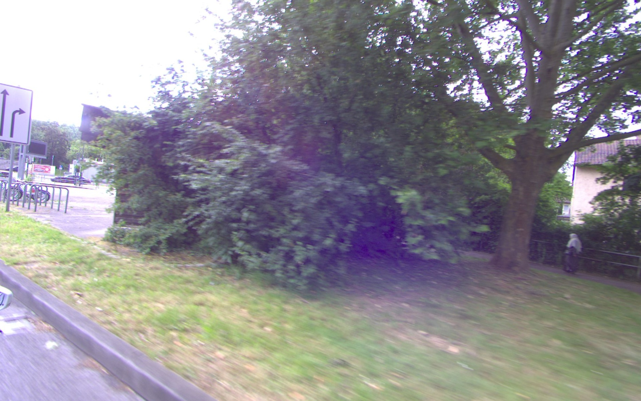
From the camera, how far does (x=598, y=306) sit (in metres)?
6.70

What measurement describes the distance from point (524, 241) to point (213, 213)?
28.4 feet

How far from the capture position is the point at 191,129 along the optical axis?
6.04 meters

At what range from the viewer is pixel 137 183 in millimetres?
6735

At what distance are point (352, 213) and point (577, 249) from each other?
11668 mm

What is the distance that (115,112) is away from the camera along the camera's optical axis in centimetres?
647

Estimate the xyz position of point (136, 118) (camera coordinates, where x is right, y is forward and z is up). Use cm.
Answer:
(-348, 618, 164)

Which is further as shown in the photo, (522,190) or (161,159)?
(522,190)

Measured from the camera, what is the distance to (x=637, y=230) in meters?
14.1

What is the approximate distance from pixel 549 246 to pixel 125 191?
17390 millimetres

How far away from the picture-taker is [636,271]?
13.6m

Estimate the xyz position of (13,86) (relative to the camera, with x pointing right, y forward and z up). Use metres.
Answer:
(-9.07, 9.69, 3.48)

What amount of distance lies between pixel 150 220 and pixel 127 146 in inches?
83.1

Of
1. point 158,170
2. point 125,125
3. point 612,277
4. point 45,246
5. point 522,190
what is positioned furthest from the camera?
point 612,277

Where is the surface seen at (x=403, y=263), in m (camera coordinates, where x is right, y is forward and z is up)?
(2.10, 8.55, -1.34)

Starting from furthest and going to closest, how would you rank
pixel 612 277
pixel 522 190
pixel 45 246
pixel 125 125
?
pixel 612 277, pixel 522 190, pixel 125 125, pixel 45 246

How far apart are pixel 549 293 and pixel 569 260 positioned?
27.4ft

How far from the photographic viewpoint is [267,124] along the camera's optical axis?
23.2 ft

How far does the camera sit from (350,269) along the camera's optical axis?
6942 mm

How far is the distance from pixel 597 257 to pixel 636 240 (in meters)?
2.00

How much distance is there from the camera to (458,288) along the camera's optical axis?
653cm

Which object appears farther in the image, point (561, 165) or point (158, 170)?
point (561, 165)

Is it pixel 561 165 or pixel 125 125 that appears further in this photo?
pixel 561 165
